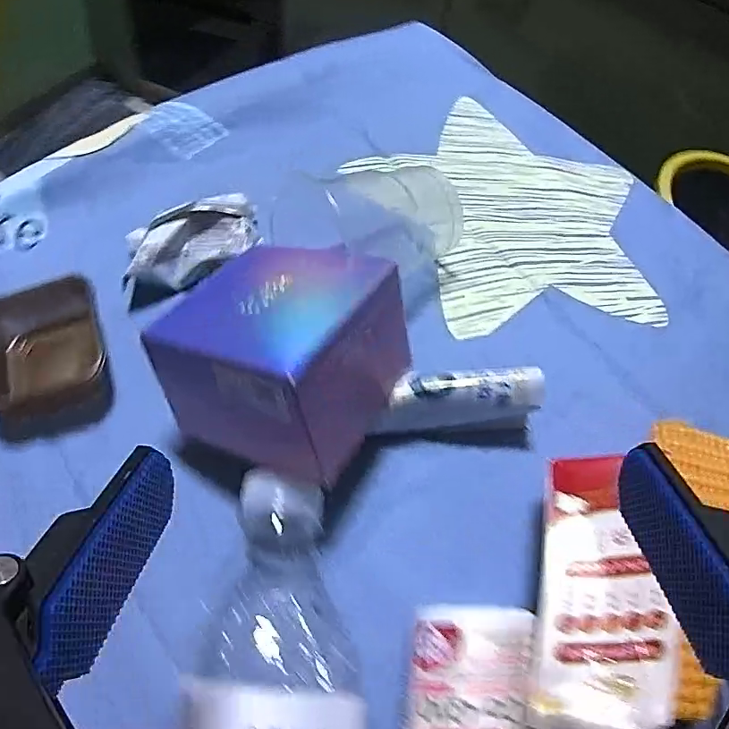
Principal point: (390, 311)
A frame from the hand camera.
Prompt: Taking the camera as the origin, where is the white supplement bottle? Express it as x, y, z in centimetres along x right, y down, z forward.
Response: (2.6, 13.4, 14.6)

Prompt: Please state where the white tube is relative to the camera as three numbers (x, y, z) in centimetres, using axes x right, y down, z forward.
Response: (3.4, 3.9, 23.8)

Prompt: What is the camera-relative position of the snack packet, in centimetres, with the axes x right, y down, z forward?
Response: (7.9, 11.3, 17.2)

